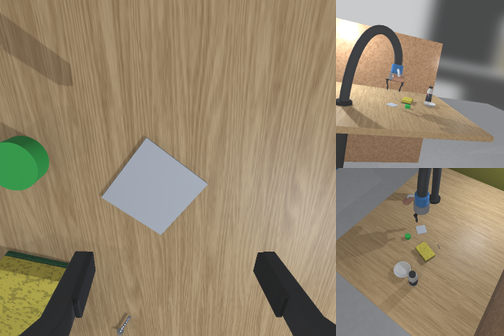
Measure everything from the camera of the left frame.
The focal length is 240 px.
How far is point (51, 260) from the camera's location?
209 mm

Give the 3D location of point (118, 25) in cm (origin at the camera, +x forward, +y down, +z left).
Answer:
(15.5, -8.8, 3.1)

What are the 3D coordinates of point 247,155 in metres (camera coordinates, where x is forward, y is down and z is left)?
(0.189, -0.009, -0.061)

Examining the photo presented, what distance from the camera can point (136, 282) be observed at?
227mm

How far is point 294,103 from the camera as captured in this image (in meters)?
0.178

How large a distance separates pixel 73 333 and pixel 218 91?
0.939ft

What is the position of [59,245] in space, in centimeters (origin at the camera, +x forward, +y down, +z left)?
(20.7, 7.1, 9.9)

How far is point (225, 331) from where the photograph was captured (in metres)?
0.258

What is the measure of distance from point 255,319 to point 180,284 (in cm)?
10.1

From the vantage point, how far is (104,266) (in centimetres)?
21.8

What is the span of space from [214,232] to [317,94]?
132 mm

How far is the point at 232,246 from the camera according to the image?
21.8 cm

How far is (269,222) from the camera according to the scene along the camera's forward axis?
21.2 centimetres

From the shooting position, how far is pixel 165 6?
0.503 ft

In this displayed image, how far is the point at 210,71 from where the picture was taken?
0.549 ft
